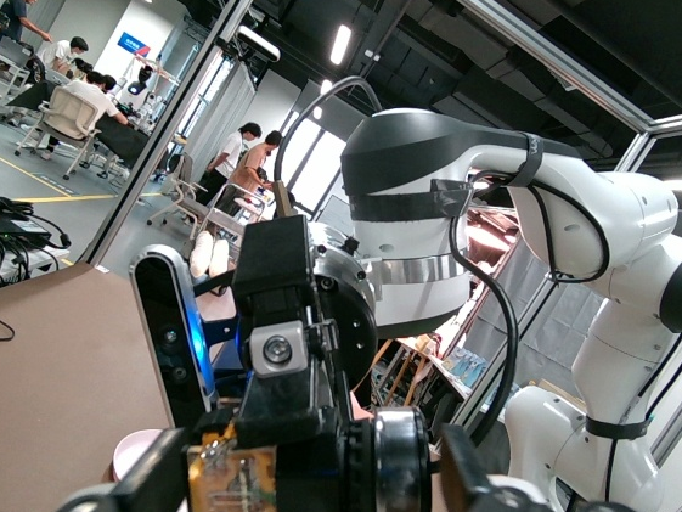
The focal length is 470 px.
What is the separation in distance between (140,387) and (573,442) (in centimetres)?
77.0

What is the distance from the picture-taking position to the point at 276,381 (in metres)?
0.146

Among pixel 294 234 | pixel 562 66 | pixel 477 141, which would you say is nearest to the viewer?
pixel 294 234

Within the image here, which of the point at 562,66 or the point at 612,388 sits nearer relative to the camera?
the point at 612,388

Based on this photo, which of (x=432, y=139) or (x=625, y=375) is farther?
(x=625, y=375)

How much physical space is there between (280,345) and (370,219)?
269mm

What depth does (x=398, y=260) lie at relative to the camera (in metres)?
0.403

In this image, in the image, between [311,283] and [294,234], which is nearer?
[311,283]

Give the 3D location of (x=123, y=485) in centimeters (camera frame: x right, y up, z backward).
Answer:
(-5.5, -5.8, -11.8)

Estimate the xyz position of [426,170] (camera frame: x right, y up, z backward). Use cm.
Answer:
(7.1, 7.1, -39.4)

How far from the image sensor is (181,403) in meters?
0.210

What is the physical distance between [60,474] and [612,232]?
0.736 meters

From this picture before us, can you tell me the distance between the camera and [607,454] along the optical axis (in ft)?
2.194

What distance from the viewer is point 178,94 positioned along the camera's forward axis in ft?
4.142

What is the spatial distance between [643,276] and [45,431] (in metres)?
0.820

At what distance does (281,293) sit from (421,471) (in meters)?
0.071

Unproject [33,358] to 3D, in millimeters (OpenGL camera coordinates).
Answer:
(-529, -176, -806)

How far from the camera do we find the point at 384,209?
0.402 m

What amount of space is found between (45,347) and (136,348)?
205 mm

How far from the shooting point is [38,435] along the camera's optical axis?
0.651 m

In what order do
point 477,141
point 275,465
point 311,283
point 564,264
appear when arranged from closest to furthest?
point 275,465 < point 311,283 < point 477,141 < point 564,264

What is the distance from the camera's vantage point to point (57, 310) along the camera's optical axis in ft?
3.276

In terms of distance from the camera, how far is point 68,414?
726 millimetres
